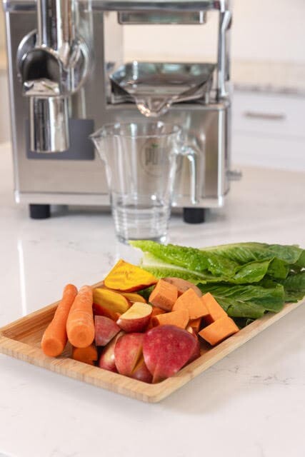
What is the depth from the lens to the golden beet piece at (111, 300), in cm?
153.0
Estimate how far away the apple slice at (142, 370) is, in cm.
142.7
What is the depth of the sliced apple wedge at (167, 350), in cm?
141.8
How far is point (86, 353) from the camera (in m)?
1.465
